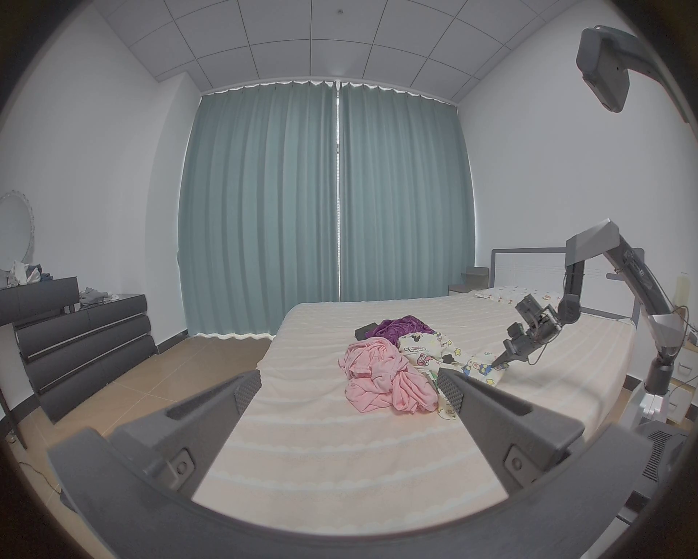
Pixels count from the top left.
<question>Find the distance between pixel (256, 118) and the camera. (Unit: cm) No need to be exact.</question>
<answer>151 cm.</answer>
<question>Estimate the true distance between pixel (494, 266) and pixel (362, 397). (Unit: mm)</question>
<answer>2018 mm</answer>
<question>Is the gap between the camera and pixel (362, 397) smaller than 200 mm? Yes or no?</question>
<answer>no</answer>
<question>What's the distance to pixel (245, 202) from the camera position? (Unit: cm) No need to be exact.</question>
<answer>Estimated at 161 cm.</answer>
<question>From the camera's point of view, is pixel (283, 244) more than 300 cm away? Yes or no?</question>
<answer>no</answer>
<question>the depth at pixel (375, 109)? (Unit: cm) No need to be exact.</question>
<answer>Somewhere near 167 cm.</answer>
